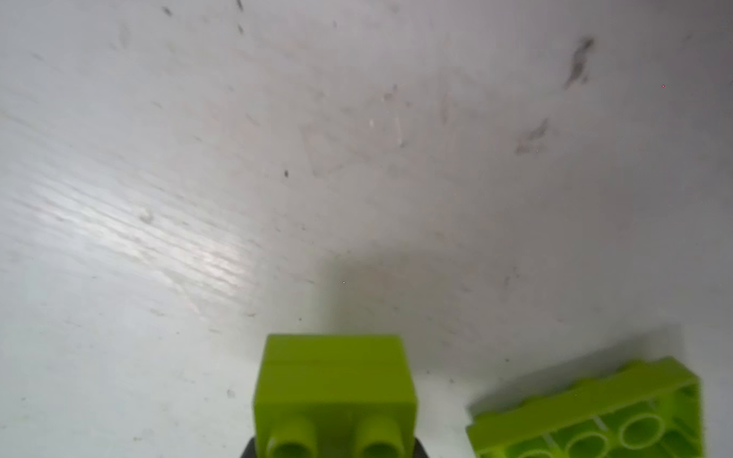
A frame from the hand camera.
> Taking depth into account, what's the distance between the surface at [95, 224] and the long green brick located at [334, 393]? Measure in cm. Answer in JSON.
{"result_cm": 7.5}
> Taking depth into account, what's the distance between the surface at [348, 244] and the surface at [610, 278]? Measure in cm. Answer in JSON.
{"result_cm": 7.7}
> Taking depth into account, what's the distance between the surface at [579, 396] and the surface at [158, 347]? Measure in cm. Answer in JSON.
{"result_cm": 12.7}
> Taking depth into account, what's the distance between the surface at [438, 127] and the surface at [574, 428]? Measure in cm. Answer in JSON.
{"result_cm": 9.2}
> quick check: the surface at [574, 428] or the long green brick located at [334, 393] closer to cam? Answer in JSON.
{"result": "long green brick located at [334, 393]"}
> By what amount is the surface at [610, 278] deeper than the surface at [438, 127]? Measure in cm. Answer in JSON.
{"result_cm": 2.1}
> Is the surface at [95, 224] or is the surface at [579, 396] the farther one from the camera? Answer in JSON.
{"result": "surface at [579, 396]"}
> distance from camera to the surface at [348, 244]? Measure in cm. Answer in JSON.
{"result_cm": 10.0}
